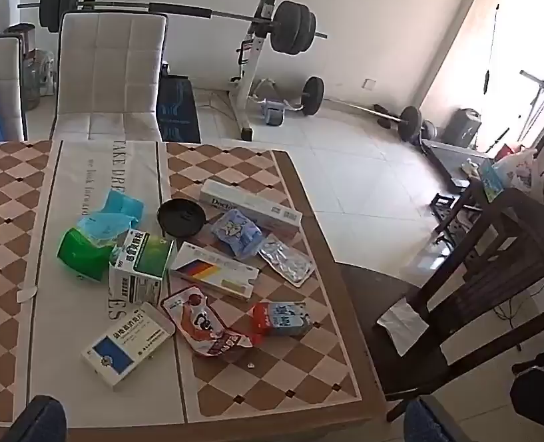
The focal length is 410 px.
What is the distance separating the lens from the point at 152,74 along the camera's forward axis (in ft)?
4.360

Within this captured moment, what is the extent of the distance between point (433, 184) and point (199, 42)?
1.845 meters

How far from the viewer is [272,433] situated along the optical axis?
48.3 cm

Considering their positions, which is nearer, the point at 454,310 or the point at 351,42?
the point at 454,310

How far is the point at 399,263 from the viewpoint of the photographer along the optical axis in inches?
79.40

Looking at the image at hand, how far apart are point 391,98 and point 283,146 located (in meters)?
1.305

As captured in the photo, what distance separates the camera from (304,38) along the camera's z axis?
6.659 feet

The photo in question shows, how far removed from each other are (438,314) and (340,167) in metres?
1.455

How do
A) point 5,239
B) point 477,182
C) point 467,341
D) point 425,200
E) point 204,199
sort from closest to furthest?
point 5,239, point 204,199, point 467,341, point 477,182, point 425,200

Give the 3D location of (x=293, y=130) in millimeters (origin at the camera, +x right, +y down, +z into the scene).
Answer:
(149, -595, 2647)

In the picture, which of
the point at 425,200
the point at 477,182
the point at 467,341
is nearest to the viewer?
the point at 467,341

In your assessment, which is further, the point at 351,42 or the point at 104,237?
the point at 351,42

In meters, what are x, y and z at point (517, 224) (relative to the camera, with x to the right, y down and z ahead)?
(0.678, -0.013, 0.984)

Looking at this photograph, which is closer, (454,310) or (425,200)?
(454,310)

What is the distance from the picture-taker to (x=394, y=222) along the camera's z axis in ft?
7.419

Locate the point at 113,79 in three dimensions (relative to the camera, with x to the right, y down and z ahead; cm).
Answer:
(-53.4, -50.9, 129.2)

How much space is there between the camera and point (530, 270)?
3.182 ft

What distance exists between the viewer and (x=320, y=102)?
2.758 metres

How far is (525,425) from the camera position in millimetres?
1543

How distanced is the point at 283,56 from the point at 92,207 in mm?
2320

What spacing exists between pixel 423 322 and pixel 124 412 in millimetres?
976

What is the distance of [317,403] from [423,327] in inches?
28.88

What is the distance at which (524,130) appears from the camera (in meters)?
3.308
